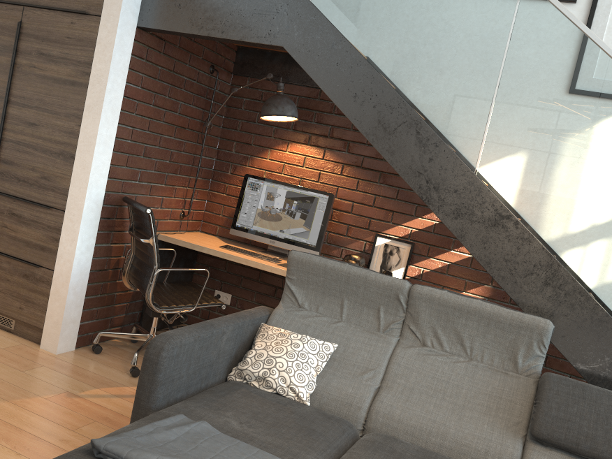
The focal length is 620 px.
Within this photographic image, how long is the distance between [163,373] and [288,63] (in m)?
2.92

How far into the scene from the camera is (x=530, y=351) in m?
2.75

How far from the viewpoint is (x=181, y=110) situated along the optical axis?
14.0ft

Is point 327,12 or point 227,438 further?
point 327,12

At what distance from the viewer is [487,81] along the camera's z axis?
297 cm

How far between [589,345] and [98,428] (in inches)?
89.6

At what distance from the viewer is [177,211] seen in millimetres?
4510

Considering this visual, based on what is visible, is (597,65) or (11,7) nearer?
(597,65)

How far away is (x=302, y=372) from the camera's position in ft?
9.00

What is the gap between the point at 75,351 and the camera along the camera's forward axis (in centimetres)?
381

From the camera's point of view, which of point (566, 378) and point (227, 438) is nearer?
point (227, 438)

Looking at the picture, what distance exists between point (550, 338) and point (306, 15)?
1997mm

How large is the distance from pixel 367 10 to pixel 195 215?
221cm

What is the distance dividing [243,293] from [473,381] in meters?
2.34

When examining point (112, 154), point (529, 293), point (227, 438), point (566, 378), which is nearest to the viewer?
point (227, 438)

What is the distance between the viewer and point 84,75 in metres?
3.60

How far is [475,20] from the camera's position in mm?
2996

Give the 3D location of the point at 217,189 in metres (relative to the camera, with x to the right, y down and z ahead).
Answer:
(-0.69, -0.31, 4.83)

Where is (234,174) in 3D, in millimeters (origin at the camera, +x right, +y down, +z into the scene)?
(-554, -426, 4785)

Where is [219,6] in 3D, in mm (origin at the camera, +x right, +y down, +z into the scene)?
(-480, -1240, 3452)

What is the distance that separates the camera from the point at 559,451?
250cm

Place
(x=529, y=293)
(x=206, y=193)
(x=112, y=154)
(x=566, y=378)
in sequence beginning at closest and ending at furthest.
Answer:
(x=566, y=378)
(x=529, y=293)
(x=112, y=154)
(x=206, y=193)

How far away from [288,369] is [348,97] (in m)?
1.40
